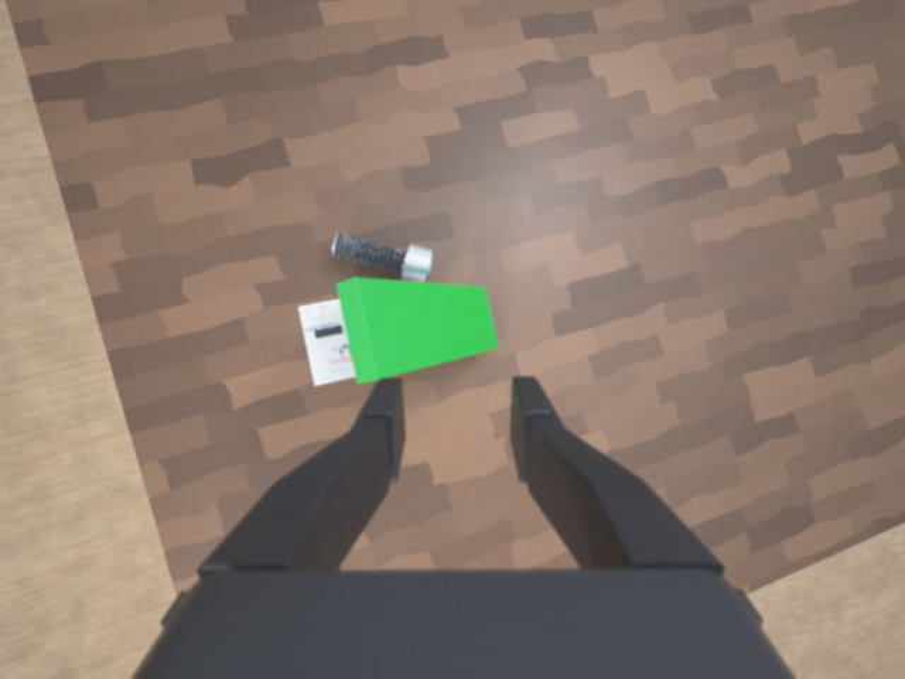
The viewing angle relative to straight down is 9 degrees.
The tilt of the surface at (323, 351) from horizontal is 0 degrees.
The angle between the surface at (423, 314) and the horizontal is 52 degrees.
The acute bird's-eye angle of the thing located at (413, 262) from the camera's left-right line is 13 degrees.
